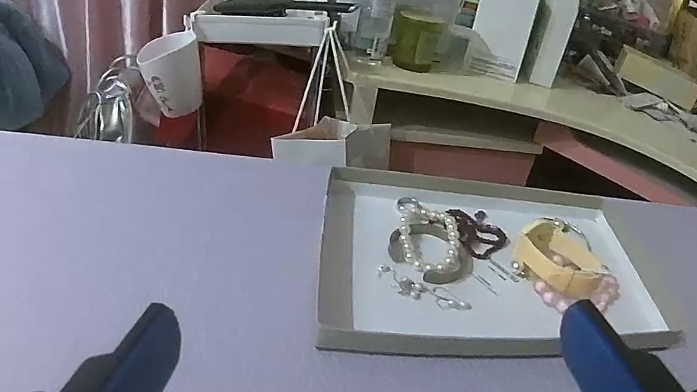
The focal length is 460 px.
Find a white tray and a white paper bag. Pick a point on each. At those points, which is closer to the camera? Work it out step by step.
White tray: at (363, 315), depth ≈ 32.4 cm
White paper bag: at (334, 142), depth ≈ 69.4 cm
Depths: 32.4 < 69.4
Closer to the camera: white tray
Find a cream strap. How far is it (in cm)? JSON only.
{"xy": [576, 281], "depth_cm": 34.4}
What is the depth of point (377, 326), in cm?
31.7
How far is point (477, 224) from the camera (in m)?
0.428
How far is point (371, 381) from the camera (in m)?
0.279
